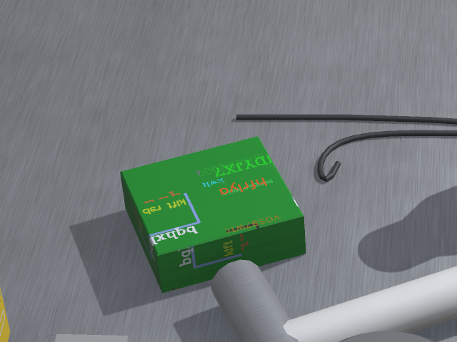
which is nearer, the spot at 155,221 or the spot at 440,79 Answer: The spot at 155,221
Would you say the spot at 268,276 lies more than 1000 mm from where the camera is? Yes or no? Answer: No
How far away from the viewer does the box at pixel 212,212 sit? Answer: 821 mm
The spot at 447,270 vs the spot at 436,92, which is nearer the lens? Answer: The spot at 447,270
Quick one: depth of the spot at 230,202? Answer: 827 mm
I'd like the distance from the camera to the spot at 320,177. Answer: 877 mm
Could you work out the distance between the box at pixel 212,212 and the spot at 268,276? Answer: 44 mm
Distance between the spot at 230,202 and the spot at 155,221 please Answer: 41 mm
